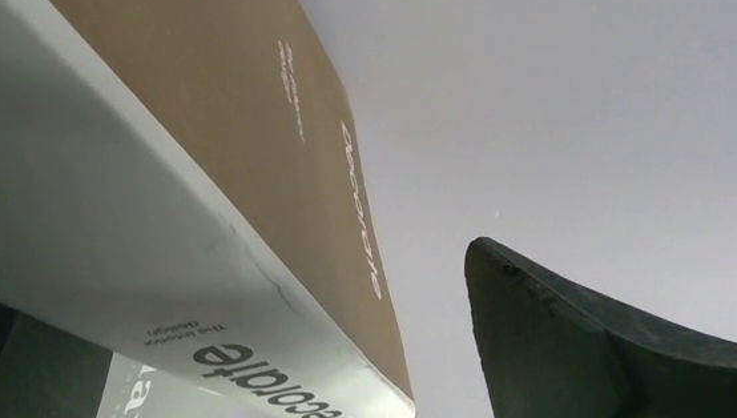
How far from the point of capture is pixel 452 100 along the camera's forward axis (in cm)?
27.9

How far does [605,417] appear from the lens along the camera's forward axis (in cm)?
8.5

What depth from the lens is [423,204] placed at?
0.303 m

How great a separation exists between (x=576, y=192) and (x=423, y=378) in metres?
0.140

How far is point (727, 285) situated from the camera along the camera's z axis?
28.4 cm

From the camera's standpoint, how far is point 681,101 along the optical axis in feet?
0.846

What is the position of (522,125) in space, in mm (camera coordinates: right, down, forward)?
(71, -39, 277)

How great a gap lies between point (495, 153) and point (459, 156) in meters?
0.017

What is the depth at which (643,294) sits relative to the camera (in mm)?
296

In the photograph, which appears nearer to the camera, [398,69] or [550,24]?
[550,24]

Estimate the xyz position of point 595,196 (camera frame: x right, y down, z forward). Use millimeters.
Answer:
(105, -6, 282)

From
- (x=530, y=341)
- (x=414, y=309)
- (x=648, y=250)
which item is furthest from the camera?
(x=414, y=309)

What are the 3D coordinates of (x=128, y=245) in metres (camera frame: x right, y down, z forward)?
(-0.034, 0.005, 0.079)

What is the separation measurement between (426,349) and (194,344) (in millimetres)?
244

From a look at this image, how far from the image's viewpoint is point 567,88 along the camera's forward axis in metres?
0.266

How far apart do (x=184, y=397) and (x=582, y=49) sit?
0.731 ft

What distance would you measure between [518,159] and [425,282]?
0.277 feet

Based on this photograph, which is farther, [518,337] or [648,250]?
[648,250]

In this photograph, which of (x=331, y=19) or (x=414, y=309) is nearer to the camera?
(x=331, y=19)

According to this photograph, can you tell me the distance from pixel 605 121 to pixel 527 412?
0.621 feet

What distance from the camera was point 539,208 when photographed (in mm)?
290

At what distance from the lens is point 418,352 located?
339 millimetres

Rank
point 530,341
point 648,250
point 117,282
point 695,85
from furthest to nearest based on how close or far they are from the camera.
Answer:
1. point 648,250
2. point 695,85
3. point 530,341
4. point 117,282
